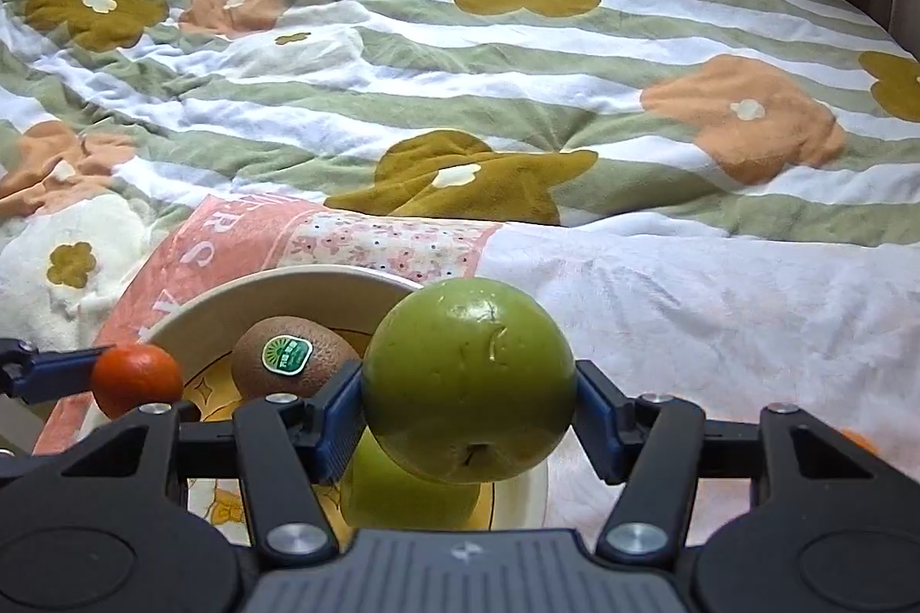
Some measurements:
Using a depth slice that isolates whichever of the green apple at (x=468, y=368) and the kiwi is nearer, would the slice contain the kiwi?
No
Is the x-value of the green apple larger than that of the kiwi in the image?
Yes
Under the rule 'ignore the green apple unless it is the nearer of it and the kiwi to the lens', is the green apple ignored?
No
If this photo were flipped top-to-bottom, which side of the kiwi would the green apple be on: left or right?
Right
